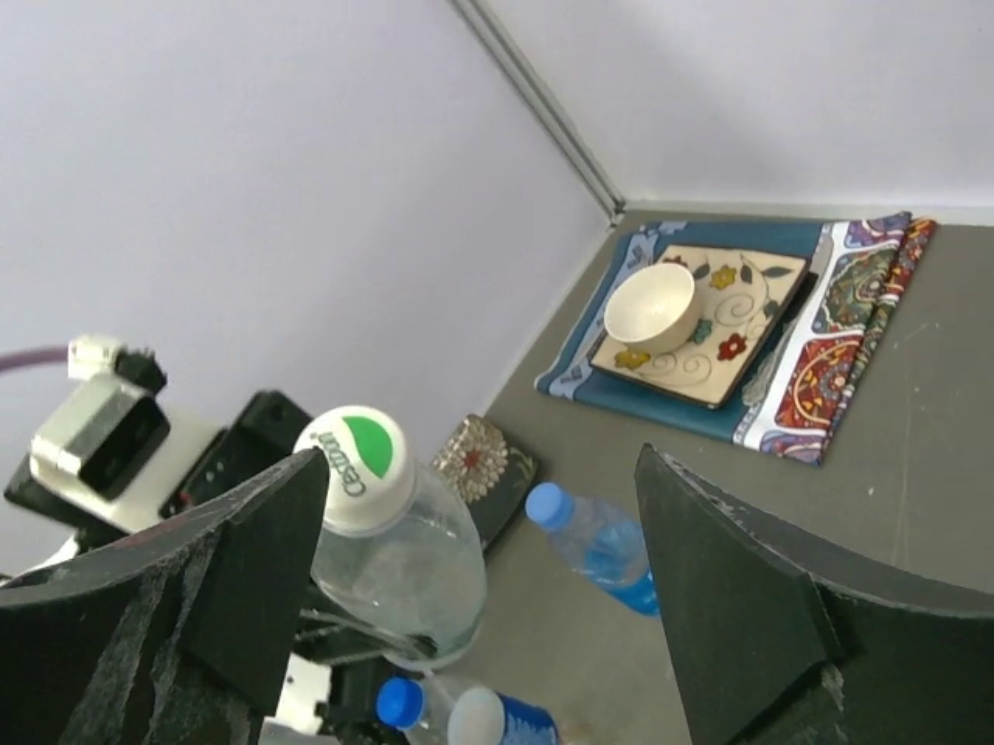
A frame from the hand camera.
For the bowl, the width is 0.113 m.
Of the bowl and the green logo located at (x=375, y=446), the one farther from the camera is the bowl.
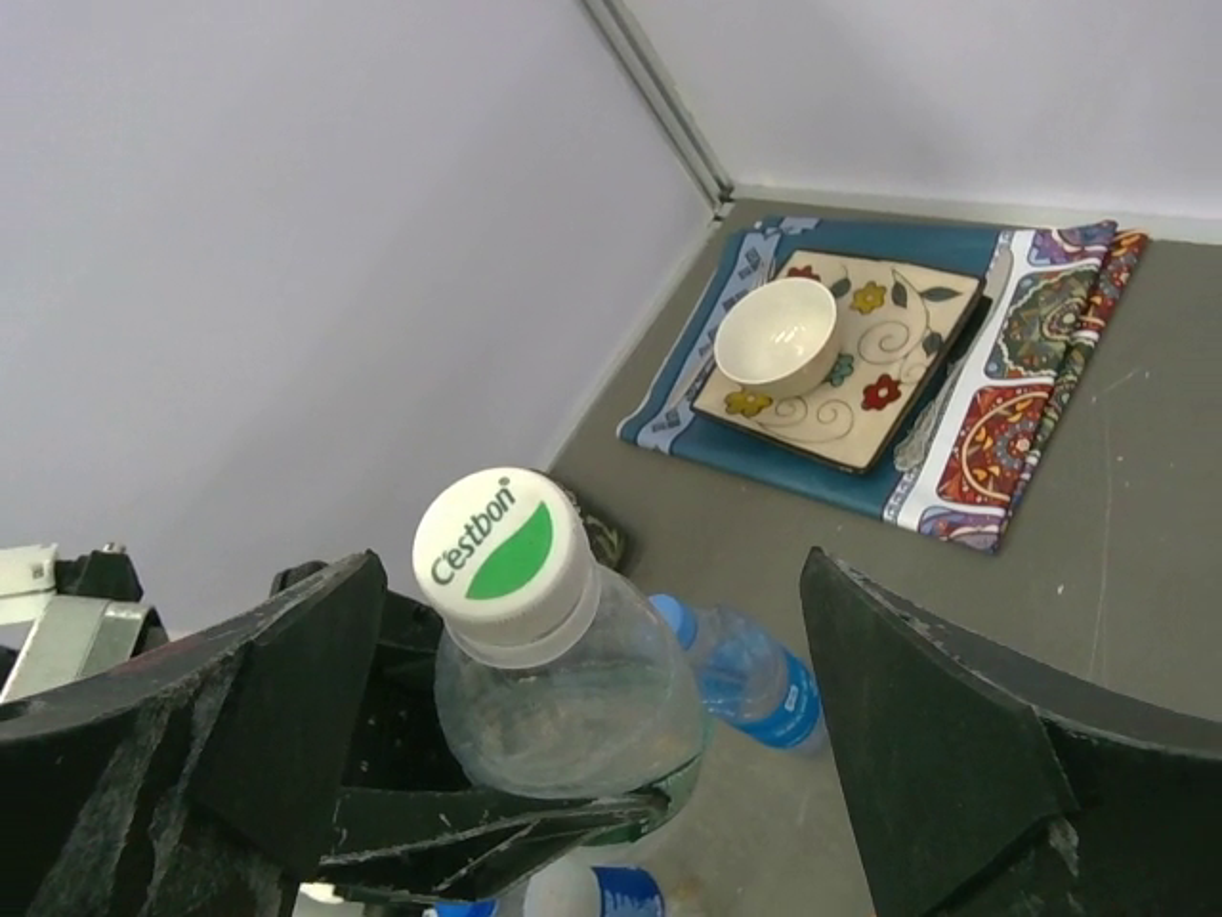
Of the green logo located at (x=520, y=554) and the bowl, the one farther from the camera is the bowl.
